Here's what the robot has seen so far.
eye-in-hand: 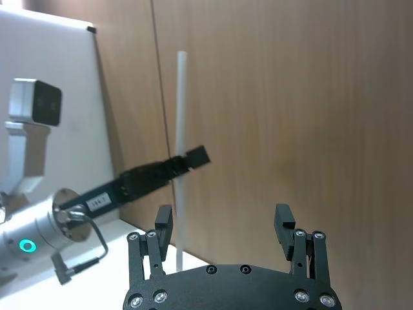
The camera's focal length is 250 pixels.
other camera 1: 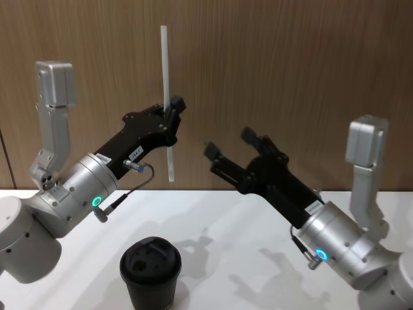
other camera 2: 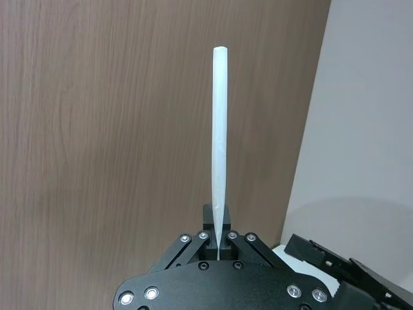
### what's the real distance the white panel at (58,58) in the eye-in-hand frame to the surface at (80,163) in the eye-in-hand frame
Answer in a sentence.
distance from the white panel at (58,58) in the eye-in-hand frame to the surface at (80,163) in the eye-in-hand frame is roughly 32.7 cm

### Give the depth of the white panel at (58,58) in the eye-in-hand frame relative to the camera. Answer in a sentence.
The distance from the camera to the white panel at (58,58) in the eye-in-hand frame is 75.9 cm.

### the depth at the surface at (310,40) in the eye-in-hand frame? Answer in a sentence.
The scene depth at the surface at (310,40) in the eye-in-hand frame is 35.5 cm.

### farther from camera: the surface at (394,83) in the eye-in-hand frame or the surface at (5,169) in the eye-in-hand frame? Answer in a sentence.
Measured from the camera, the farther of the surface at (394,83) in the eye-in-hand frame and the surface at (5,169) in the eye-in-hand frame is the surface at (5,169) in the eye-in-hand frame.

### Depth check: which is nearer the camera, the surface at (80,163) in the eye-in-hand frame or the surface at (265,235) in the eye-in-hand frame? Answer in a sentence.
Depth-wise, of the surface at (80,163) in the eye-in-hand frame and the surface at (265,235) in the eye-in-hand frame, the nearer is the surface at (265,235) in the eye-in-hand frame.

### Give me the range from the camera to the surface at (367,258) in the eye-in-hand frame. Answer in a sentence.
Measured from the camera, the surface at (367,258) in the eye-in-hand frame is 35.4 cm away.

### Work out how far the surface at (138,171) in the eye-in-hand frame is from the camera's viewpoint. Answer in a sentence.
Along the camera's viewing axis, the surface at (138,171) in the eye-in-hand frame is 20.9 cm out.

